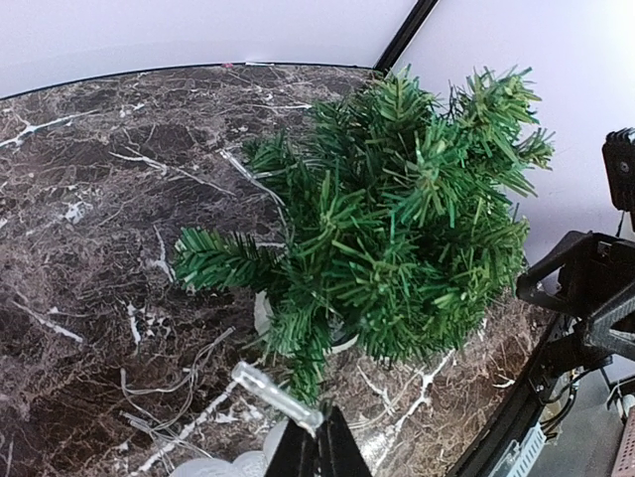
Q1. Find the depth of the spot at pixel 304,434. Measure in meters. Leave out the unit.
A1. 0.075

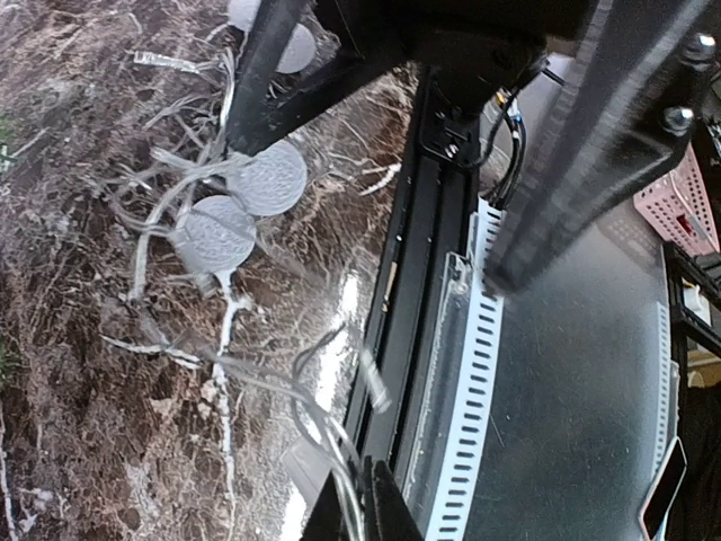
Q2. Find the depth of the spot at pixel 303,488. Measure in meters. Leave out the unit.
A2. 0.239

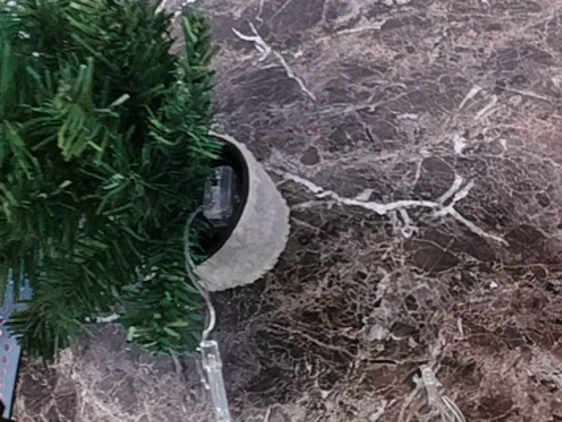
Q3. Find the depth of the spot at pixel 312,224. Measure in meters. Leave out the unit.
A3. 0.325

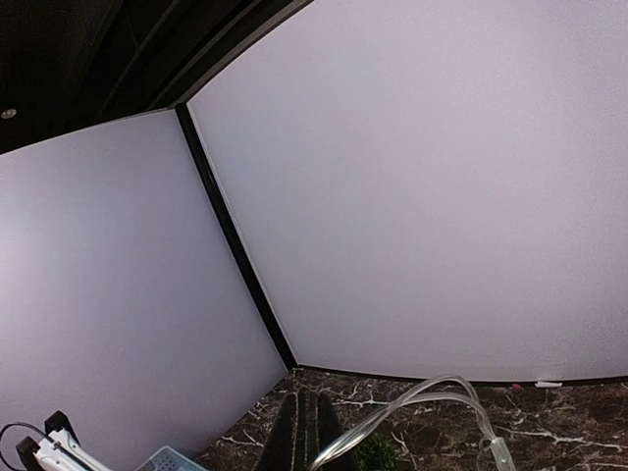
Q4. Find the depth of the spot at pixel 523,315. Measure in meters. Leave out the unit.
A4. 0.583

